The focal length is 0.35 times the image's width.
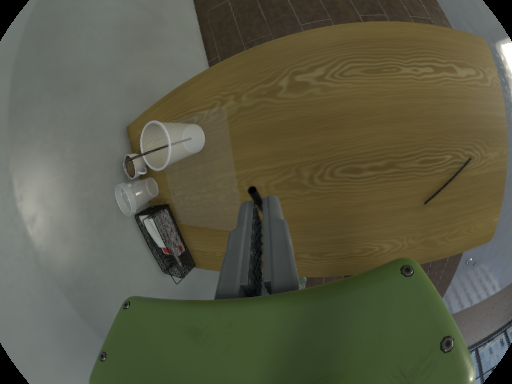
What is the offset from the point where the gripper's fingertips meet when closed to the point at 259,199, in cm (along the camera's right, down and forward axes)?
(-0.3, -0.1, -3.0)

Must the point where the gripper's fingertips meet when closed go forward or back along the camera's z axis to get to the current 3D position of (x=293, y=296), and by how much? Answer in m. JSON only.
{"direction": "back", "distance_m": 0.105}

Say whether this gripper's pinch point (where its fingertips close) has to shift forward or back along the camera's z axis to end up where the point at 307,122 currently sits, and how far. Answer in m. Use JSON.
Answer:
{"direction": "forward", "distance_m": 0.179}

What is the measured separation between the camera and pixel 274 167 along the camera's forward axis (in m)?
0.383

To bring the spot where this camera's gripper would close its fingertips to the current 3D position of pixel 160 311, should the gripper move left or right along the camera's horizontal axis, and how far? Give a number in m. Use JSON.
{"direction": "left", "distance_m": 0.036}

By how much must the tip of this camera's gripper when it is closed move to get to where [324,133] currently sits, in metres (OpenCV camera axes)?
(0.129, -0.121, 0.175)

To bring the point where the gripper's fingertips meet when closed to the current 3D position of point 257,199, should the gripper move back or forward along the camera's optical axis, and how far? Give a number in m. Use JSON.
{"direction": "back", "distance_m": 0.032}

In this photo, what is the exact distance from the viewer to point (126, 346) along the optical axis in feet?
0.098

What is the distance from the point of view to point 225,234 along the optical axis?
1.652 feet

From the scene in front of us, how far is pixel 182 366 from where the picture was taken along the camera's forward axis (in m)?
0.026

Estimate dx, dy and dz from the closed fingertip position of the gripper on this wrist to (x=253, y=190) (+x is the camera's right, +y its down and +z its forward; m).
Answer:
(-0.007, -0.007, -0.032)

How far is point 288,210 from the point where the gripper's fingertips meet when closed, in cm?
27.2

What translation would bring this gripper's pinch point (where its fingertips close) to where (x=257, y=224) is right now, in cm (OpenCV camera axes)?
(-0.4, 1.5, -3.1)

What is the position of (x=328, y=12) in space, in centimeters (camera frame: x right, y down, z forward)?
(45.8, -113.5, 65.3)

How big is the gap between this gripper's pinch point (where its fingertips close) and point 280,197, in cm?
26.1

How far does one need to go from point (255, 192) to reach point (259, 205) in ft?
0.065

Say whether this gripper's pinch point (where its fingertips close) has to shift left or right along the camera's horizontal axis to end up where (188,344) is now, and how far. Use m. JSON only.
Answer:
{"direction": "left", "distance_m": 0.023}

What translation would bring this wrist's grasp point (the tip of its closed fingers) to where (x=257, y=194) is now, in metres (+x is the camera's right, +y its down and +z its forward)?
(-0.004, -0.005, -0.036)
